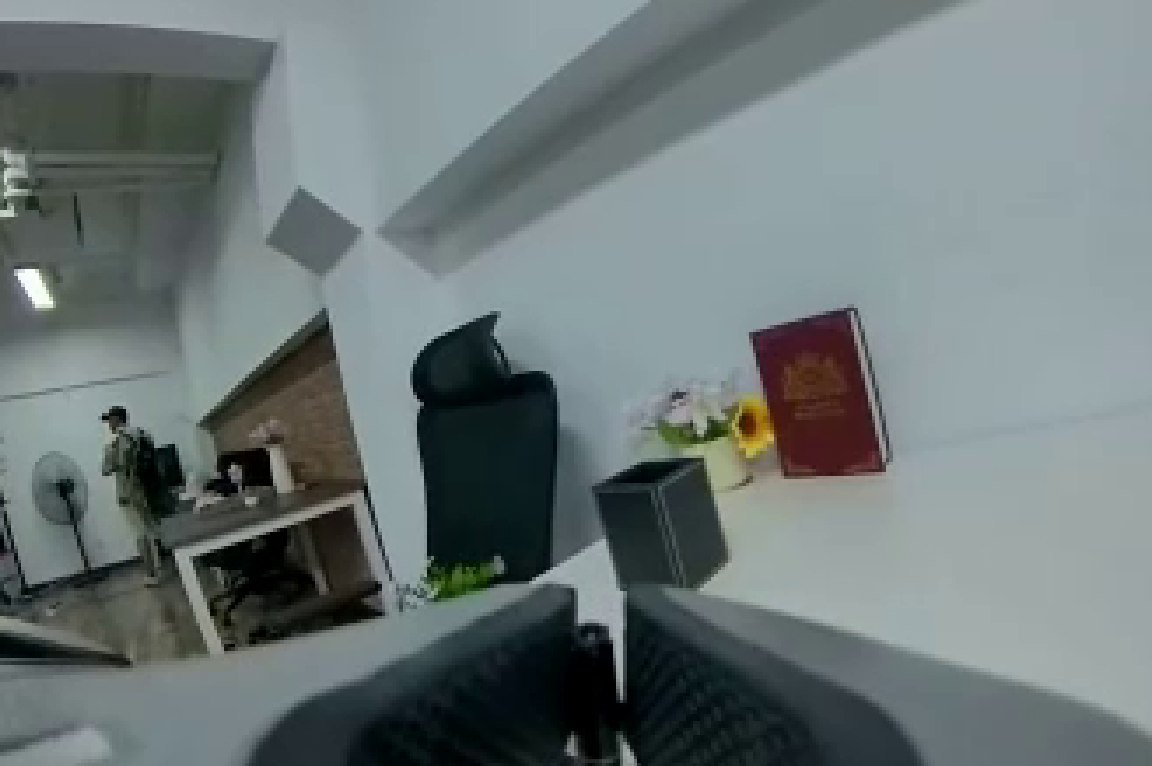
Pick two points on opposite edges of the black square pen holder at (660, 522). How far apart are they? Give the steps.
Physical size: about 10.9 cm
Opposite edges: (610, 542), (714, 512)
Apparent size = sqrt((714 - 610)^2 + (542 - 512)^2) = 108 px
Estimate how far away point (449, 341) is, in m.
1.16
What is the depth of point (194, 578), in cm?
149.3
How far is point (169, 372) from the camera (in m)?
4.67
